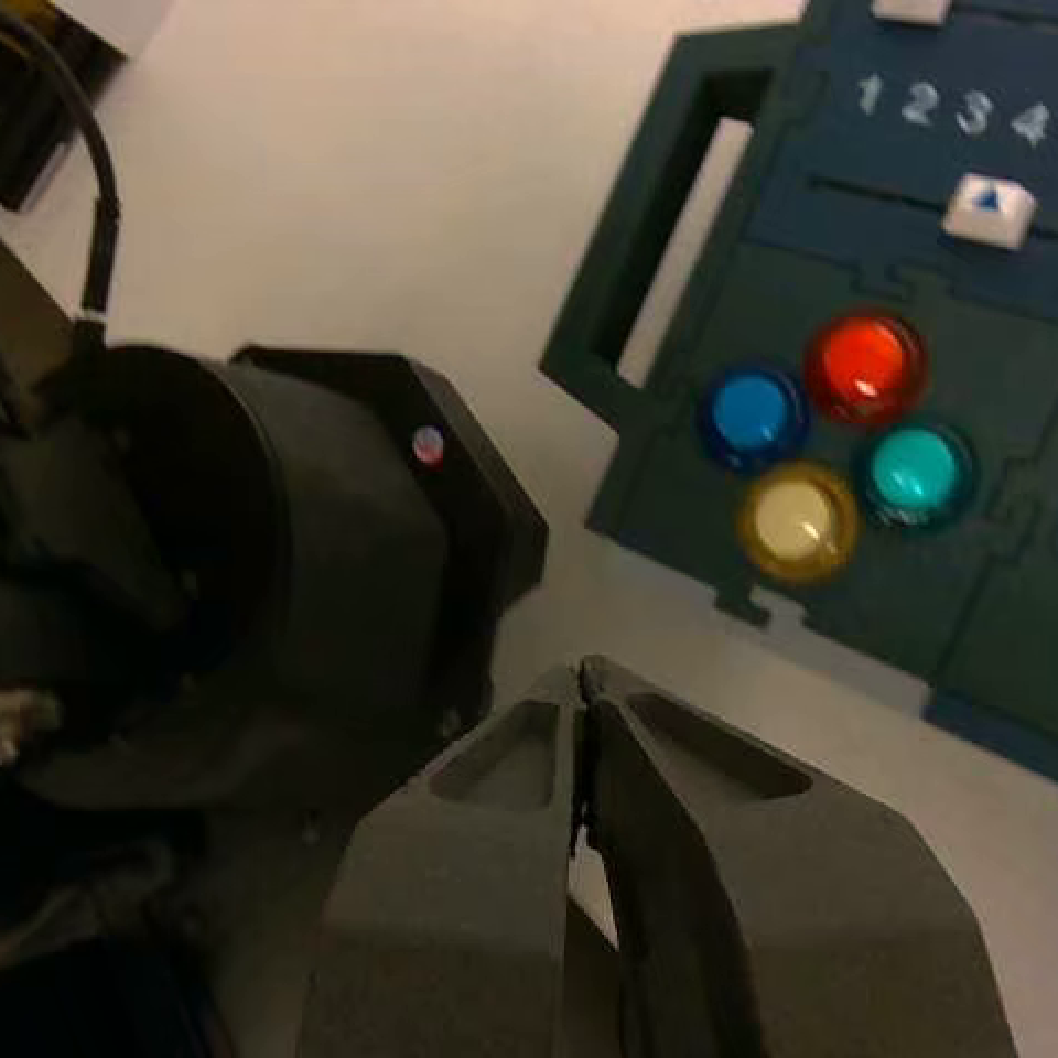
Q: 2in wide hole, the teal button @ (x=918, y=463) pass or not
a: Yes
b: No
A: a
